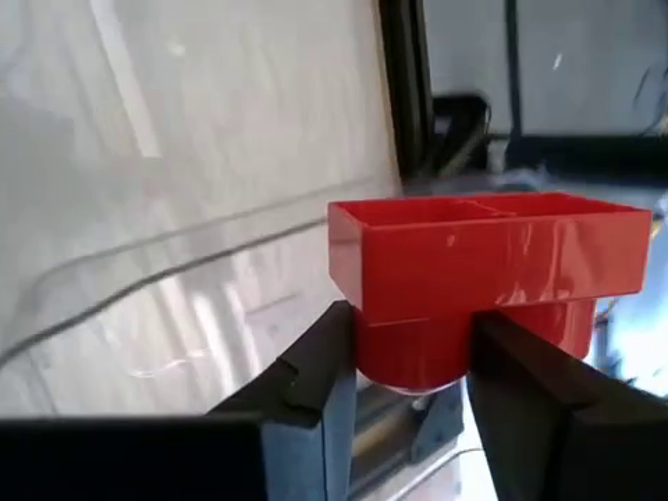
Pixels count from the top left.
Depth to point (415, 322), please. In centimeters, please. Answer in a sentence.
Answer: The scene depth at point (415, 322) is 8.5 centimeters.
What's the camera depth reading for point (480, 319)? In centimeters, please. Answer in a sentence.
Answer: From the lens, point (480, 319) is about 8.9 centimeters away.
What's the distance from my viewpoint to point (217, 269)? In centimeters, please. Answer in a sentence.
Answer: From the lens, point (217, 269) is about 25.9 centimeters away.
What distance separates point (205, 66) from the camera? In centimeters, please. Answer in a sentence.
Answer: The camera sees point (205, 66) at a depth of 23.5 centimeters.
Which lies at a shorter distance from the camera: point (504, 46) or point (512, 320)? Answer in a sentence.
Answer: Of point (504, 46) and point (512, 320), the shallower in depth is point (512, 320).
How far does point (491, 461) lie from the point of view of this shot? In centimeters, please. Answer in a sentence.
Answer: Point (491, 461) is at a depth of 8.3 centimeters.
